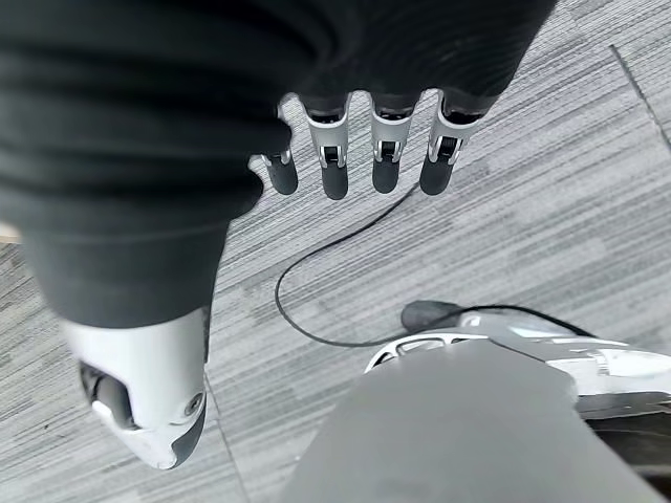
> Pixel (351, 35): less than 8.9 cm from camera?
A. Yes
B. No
A
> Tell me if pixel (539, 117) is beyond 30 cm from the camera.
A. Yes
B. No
A
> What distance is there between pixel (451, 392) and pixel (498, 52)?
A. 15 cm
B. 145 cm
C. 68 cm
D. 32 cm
A
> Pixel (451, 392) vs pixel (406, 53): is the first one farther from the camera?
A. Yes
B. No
A
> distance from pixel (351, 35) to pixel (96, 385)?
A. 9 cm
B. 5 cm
A
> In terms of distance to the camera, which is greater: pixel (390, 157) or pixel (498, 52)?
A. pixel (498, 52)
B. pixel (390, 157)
B
